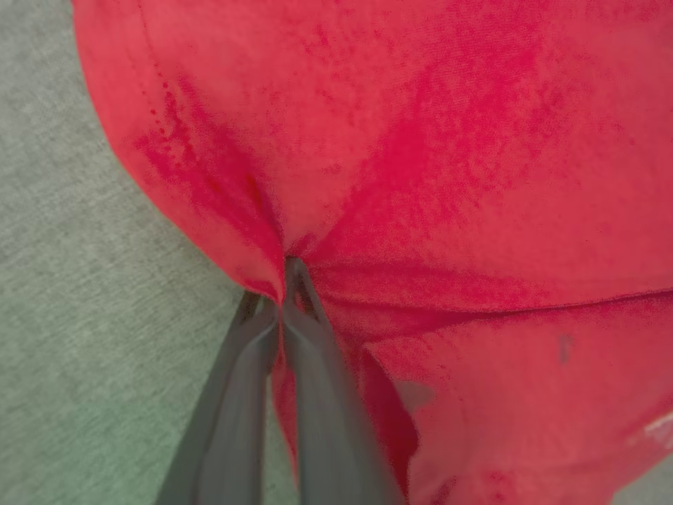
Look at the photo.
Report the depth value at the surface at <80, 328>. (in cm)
Somewhere near 8.3 centimetres.

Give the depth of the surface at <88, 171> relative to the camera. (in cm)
Roughly 8.5 centimetres from the viewpoint.

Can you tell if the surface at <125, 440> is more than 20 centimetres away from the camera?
No

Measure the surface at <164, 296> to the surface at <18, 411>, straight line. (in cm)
About 4.8 centimetres, straight-line.

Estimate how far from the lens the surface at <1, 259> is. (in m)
It's roughly 0.079 metres from the lens.

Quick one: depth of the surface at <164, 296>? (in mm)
I'd say 88 millimetres.

